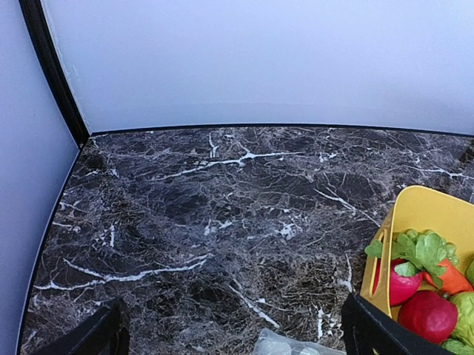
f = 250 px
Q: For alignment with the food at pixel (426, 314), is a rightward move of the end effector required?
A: Yes
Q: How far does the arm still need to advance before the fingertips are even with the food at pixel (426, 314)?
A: 6 centimetres
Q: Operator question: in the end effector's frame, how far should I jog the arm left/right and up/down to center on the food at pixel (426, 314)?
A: 22 centimetres right and 14 centimetres down
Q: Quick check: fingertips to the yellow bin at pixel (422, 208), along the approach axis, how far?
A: 18 centimetres
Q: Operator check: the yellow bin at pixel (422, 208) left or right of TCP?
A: Right
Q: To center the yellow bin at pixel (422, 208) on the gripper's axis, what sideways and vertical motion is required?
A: 26 centimetres right and 6 centimetres down
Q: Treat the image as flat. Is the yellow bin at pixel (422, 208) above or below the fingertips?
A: Above
